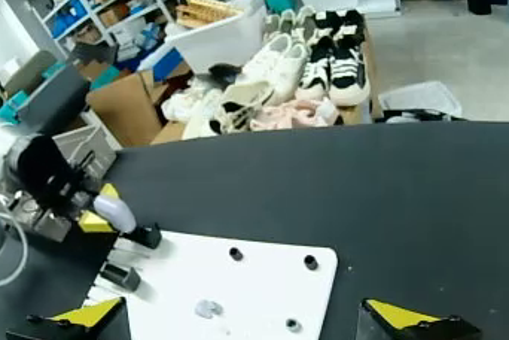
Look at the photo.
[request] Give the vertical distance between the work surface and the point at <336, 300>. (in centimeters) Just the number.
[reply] 0.0
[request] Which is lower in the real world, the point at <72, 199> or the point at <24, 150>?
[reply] point at <72, 199>
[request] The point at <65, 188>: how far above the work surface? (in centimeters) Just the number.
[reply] 11.2
